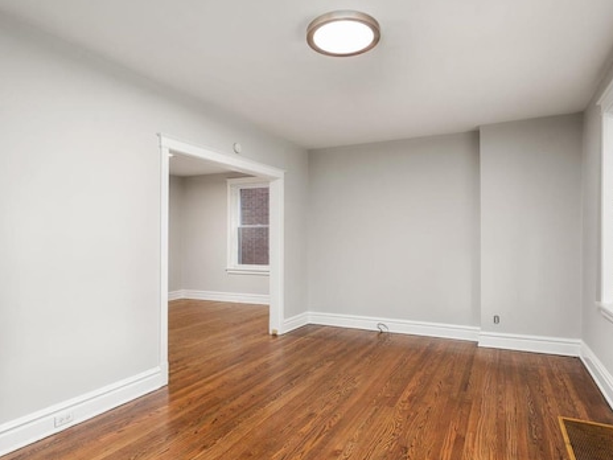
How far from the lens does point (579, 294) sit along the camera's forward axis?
3987 millimetres

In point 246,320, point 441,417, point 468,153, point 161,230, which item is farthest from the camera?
point 246,320

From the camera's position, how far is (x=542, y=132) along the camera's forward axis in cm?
416

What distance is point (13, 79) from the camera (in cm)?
245

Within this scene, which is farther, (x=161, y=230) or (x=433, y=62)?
(x=161, y=230)

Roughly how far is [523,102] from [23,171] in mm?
4151

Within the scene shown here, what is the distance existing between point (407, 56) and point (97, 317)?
9.70ft

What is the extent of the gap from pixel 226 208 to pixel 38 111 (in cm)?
527

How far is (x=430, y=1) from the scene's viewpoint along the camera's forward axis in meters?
2.16

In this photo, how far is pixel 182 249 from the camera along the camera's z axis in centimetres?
835

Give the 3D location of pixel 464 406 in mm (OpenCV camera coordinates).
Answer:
(1189, 1325, 2827)

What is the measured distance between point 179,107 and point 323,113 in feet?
4.72

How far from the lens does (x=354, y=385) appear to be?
3310 mm

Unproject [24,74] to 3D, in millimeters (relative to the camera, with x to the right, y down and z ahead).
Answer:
(-1742, -962, 2503)

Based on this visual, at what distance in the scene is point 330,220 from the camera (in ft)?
18.6

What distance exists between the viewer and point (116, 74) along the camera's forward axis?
305 centimetres

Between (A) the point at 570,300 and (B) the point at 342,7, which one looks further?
(A) the point at 570,300

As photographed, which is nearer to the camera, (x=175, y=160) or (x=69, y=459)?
(x=69, y=459)

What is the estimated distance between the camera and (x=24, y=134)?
249 centimetres

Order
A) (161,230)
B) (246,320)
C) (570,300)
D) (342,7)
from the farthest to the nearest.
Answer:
(246,320) > (570,300) > (161,230) > (342,7)

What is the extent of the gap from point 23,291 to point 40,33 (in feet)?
5.39

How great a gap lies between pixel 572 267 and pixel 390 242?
2116 millimetres

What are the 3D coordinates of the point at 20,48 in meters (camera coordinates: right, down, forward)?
(-1.75, -1.12, 2.49)
